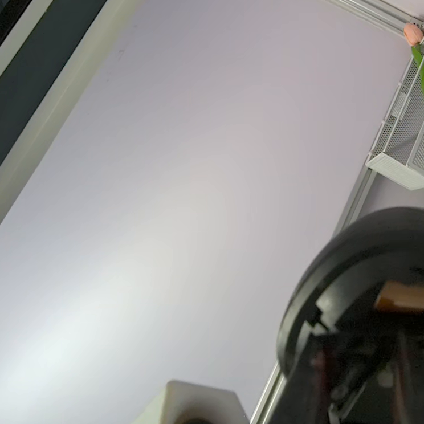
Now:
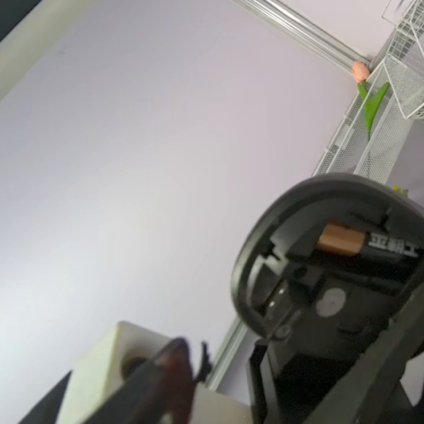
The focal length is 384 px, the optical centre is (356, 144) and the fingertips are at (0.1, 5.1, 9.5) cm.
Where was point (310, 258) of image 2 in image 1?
[367, 322]
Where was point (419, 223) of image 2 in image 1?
out of view
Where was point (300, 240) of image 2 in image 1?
[351, 307]
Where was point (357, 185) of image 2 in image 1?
[420, 234]
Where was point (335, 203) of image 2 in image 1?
[393, 260]
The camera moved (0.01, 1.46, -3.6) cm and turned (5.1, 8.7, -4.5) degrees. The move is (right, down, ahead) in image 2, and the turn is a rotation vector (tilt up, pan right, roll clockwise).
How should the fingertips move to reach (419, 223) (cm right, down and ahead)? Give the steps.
Same point in image 1: out of view, so can't triangulate
Depth ≈ 13.0 cm
Right of the camera ≈ 2.1 cm
Down from the camera ≈ 2.5 cm
Offset = (right, down, depth) - fingertips = (2.1, 2.5, 13.0) - (0.1, 5.1, 9.5) = (2.0, -2.6, 3.5) cm
Between the fingers? no
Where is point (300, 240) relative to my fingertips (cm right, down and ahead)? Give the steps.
Same point in image 1: (351, 307)
Lens distortion: small
Without the rotation = (351, 307) rotated by (-5.1, -8.7, 4.5) degrees = (276, 349)
Shift in y = 349 - 240 = 109 px
Pixels from centre = 349 - 144 = 205 px
Depth = (focal length * move down - pixels from centre * move ahead) / shift = (384 * 1.46 - 205 * (-3.6)) / 109 = (560.64 - (-738)) / 109 = 1298.64 / 109 = 11.9 cm
Right of the camera ≈ -1.8 cm
Down from the camera ≈ 2.8 cm
Offset = (right, down, depth) - fingertips = (-1.8, 2.8, 11.9) - (0.1, 5.1, 9.5) = (-1.9, -2.3, 2.4) cm
Between the fingers? no
